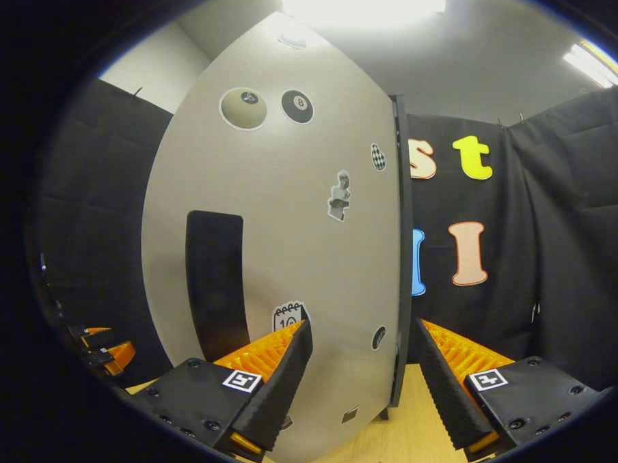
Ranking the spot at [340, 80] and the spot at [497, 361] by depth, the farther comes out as the spot at [340, 80].
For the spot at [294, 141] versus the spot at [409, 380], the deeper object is the spot at [409, 380].
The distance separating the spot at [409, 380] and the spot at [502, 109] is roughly 165.1 centimetres.
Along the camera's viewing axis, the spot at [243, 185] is 15.3 centimetres out.
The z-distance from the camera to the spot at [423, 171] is 81.2 centimetres.
